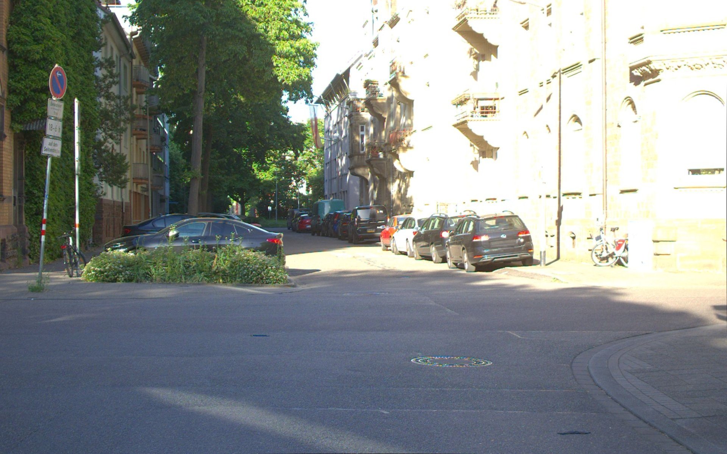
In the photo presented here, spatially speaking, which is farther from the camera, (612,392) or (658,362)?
(658,362)

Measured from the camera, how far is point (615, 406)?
1002 cm

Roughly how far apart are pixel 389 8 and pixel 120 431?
7190 centimetres

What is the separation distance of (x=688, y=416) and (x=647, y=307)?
941 cm

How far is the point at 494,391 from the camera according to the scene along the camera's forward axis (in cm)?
1051

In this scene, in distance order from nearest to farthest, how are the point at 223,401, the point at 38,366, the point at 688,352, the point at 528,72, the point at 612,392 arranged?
1. the point at 223,401
2. the point at 612,392
3. the point at 38,366
4. the point at 688,352
5. the point at 528,72

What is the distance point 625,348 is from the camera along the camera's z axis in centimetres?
1383

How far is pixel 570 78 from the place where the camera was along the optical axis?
3655cm

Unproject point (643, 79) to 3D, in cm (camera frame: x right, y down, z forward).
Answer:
(674, -338, 3091)

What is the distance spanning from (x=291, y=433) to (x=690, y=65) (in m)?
21.9

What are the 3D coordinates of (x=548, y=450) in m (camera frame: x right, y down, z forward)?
(1.17, 1.42, 8.13)

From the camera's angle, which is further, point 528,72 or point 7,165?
point 528,72

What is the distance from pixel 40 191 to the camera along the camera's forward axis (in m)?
34.0

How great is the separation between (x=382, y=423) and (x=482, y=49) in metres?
43.1

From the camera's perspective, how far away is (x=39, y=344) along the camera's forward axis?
13685mm

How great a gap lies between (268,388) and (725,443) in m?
3.81

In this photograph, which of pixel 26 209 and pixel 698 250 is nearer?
pixel 698 250

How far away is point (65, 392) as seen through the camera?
1031cm

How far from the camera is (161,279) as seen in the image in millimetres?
26756

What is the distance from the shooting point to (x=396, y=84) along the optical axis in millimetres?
76053

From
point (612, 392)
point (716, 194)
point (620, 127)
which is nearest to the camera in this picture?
point (612, 392)

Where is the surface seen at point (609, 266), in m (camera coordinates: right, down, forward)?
(6.04, 1.07, 31.62)

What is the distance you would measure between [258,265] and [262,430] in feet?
60.1
